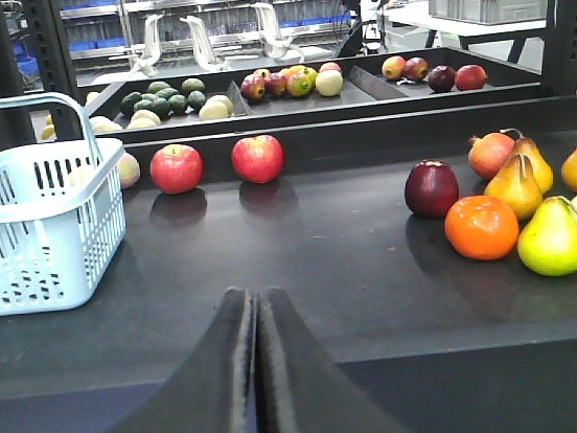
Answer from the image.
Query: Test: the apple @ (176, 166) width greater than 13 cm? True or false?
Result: False
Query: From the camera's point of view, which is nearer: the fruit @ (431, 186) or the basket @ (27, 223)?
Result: The basket
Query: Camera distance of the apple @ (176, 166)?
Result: Approximately 94.0 cm
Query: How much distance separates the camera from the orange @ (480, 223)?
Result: Approximately 62.8 cm
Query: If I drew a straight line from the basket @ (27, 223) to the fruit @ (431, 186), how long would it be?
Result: Approximately 53.1 cm
